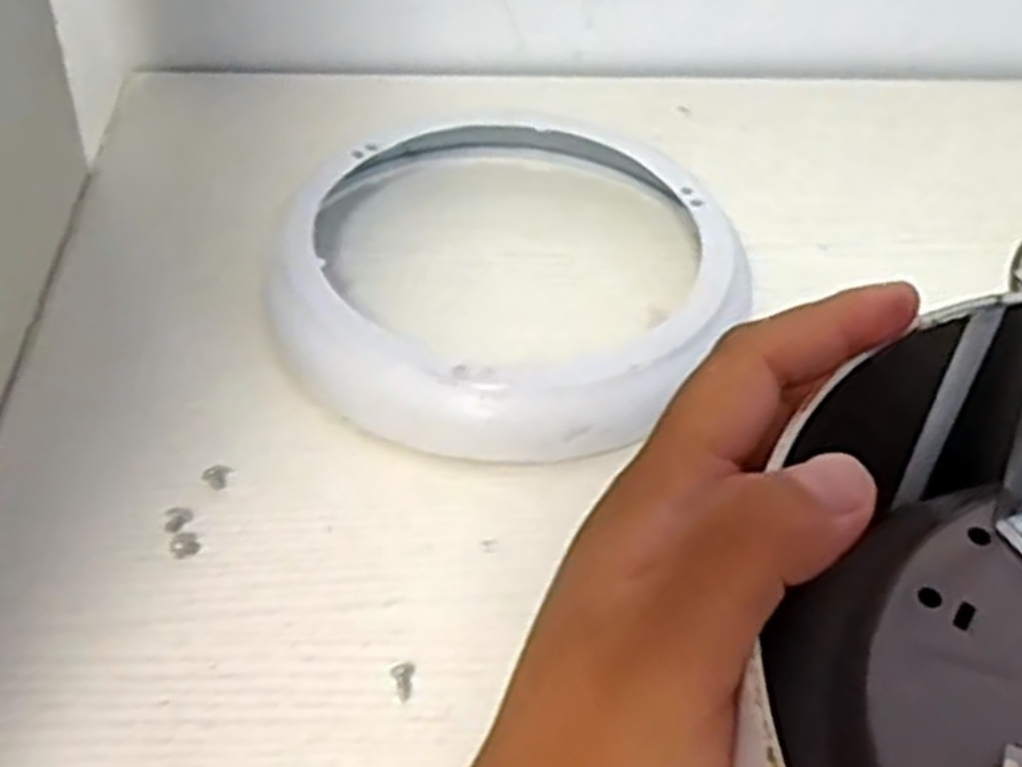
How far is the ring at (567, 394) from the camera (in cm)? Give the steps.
Edge pixels: (265, 290), (752, 290)
True size ≈ 20.4 cm
Size in pixels = 752 - 265 = 487 px
Focal length ≈ 1050 px
Distance from the camera = focal length · true size / size in pixels = 1050 · 20.4 / 487 = 44.0 cm
